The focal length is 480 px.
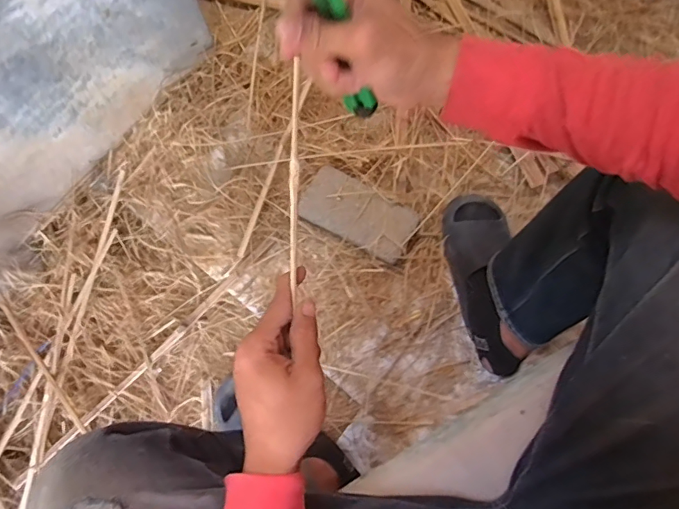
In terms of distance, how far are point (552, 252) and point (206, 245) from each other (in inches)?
23.89

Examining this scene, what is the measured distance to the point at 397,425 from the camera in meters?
0.824

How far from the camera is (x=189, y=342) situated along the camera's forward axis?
0.883 metres

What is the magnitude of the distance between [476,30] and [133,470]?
955 mm

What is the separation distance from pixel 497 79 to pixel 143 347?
78.2cm

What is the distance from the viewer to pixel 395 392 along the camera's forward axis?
2.822 ft

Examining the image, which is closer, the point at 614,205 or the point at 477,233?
the point at 614,205

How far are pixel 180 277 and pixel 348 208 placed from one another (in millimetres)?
347

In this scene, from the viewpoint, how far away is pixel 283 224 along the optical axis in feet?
2.944

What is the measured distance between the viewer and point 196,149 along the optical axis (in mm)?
950

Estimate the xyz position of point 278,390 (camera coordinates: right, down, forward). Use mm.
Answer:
(-45, 99, 356)

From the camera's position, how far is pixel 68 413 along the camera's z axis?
0.832 m

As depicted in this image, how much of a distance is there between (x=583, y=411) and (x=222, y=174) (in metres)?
0.729

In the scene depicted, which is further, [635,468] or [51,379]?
[51,379]

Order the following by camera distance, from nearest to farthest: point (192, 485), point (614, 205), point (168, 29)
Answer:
point (192, 485)
point (614, 205)
point (168, 29)

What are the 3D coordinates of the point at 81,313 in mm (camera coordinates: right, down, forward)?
(-476, 108, 870)

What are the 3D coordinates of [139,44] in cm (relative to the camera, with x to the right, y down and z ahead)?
(-34.5, -36.3, 79.3)

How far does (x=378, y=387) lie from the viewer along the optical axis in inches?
34.26

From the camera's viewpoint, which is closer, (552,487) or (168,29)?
(552,487)

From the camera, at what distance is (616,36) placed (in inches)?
38.62

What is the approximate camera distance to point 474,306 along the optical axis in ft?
2.679

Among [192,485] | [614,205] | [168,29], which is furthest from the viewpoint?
[168,29]

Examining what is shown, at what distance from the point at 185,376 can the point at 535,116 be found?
76.1cm
